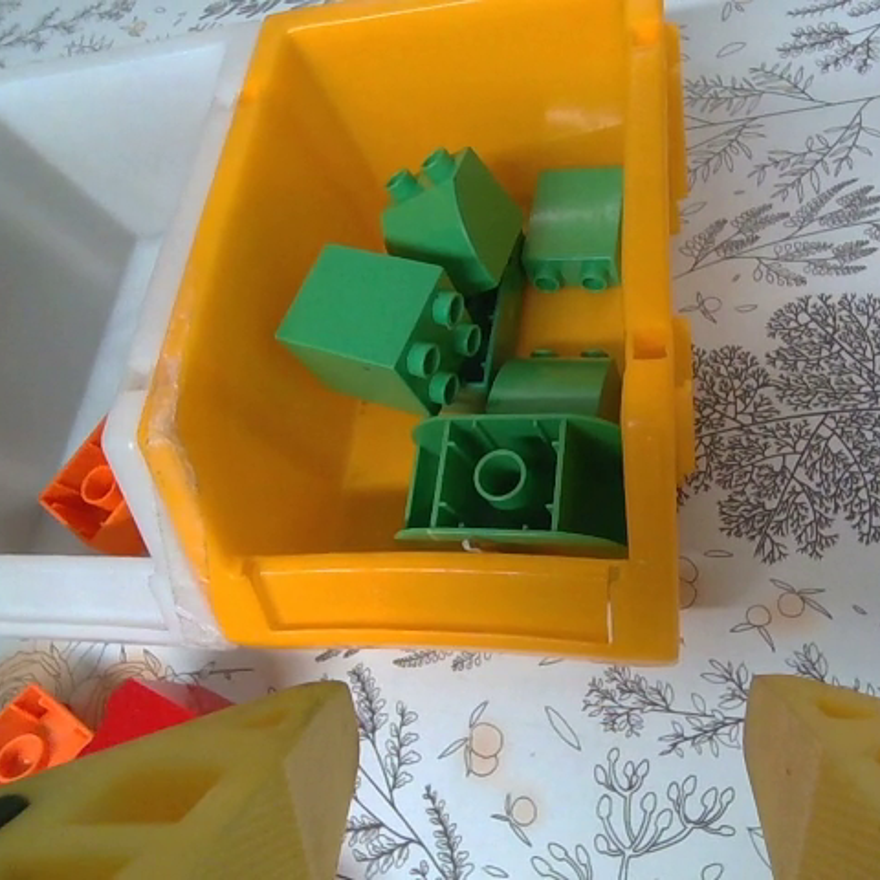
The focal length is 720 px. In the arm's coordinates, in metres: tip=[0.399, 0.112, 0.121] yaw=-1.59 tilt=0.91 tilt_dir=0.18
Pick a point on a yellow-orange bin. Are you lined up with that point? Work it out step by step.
Yellow-orange bin: at (283, 475)
Where the gripper would land if it went straight down: (647, 746)
Gap right in the picture: about -0.091 m
Gap up in the picture: about 0.070 m
Picture right, in the arm's axes = (cos(yaw), sin(yaw)) = (cos(-1.59), sin(-1.59)) = (-0.019, -1.000)
Picture up, in the arm's axes = (-sin(yaw), cos(yaw)) = (1.000, -0.019)
Move = gap right * picture right + gap up * picture up = -0.091 * (-0.019, -1.000) + 0.070 * (1.000, -0.019) = (0.072, 0.090) m
Goal = tip + move = (0.399, 0.112) + (0.072, 0.090) = (0.471, 0.202) m
Length of the move = sqrt(0.072^2 + 0.090^2) = 0.115 m
Lined up (within 0.02 m)? 0.115 >= 0.02, so no
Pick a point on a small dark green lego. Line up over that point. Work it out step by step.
Small dark green lego: at (576, 219)
Where the gripper would land if it went straight down: (647, 746)
Gap right in the picture: about -0.008 m
Gap up in the picture: about 0.158 m
Picture right, in the arm's axes = (cos(yaw), sin(yaw)) = (cos(-1.59), sin(-1.59)) = (-0.019, -1.000)
Picture up, in the arm's axes = (-sin(yaw), cos(yaw)) = (1.000, -0.019)
Move = gap right * picture right + gap up * picture up = -0.008 * (-0.019, -1.000) + 0.158 * (1.000, -0.019) = (0.158, 0.005) m
Goal = tip + move = (0.399, 0.112) + (0.158, 0.005) = (0.557, 0.117) m
Length of the move = sqrt(0.158^2 + 0.005^2) = 0.158 m
Lined up before the move (within 0.02 m)? 0.158 >= 0.02, so no
